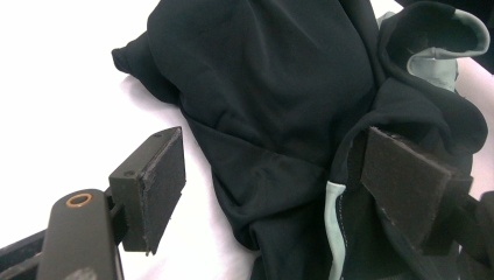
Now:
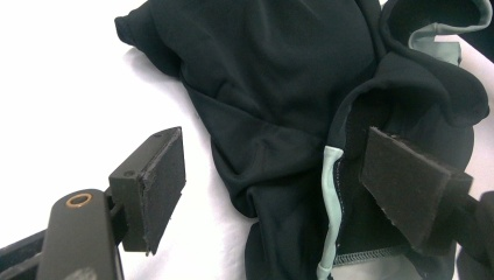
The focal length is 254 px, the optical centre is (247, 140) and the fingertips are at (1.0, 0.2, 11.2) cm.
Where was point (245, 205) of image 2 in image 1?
[247, 239]
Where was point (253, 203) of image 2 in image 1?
[255, 236]
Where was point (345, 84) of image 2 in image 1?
[346, 113]
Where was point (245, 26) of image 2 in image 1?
[244, 55]
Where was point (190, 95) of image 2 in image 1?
[189, 124]
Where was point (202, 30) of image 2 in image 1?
[201, 62]
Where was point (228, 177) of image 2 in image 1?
[231, 212]
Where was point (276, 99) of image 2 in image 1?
[277, 128]
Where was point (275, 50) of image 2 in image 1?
[275, 79]
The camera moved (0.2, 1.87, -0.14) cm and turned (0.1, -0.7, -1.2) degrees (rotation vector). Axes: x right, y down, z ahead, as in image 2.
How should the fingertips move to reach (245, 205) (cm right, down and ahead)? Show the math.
Same point in image 1: (247, 239)
Lens distortion: small
Corrected for the turn = (247, 239) rotated by (-0.1, 0.7, 1.2) degrees = (248, 240)
Disparity in y = 240 - 205 = 35 px
Pixels from centre = 240 - 140 = 100 px
Depth = (focal length * move down - pixels from centre * move ahead) / disparity = (254 * 1.87 - 100 * (-0.14)) / 35 = (474.98 - (-14)) / 35 = 488.98 / 35 = 14.0 cm
Right of the camera = (x - centre x) * depth / focal length = (245 - 247) * 14.0 / 254 = -0.1 cm
Down from the camera = (y - centre y) * depth / focal length = (205 - 140) * 14.0 / 254 = 3.6 cm
Offset = (right, down, depth) - fingertips = (-0.1, 3.6, 14.0) - (1.0, 0.2, 11.2) = (-1.1, 3.4, 2.8) cm
Would the fingertips close on that exact spot? no
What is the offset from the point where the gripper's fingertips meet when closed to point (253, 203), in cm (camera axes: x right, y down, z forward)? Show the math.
Same point in image 1: (255, 236)
Lens distortion: small
Corrected for the turn = (255, 236) rotated by (-0.1, 0.7, 1.2) degrees = (256, 237)
Disparity in y = 237 - 203 = 34 px
Pixels from centre = 237 - 140 = 97 px
Depth = (focal length * move down - pixels from centre * move ahead) / disparity = (254 * 1.87 - 97 * (-0.14)) / 34 = (474.98 - (-13.58)) / 34 = 488.56 / 34 = 14.4 cm
Right of the camera = (x - centre x) * depth / focal length = (253 - 247) * 14.4 / 254 = 0.3 cm
Down from the camera = (y - centre y) * depth / focal length = (203 - 140) * 14.4 / 254 = 3.6 cm
Offset = (right, down, depth) - fingertips = (0.3, 3.6, 14.4) - (1.0, 0.2, 11.2) = (-0.7, 3.4, 3.2) cm
Would the fingertips close on that exact spot? no
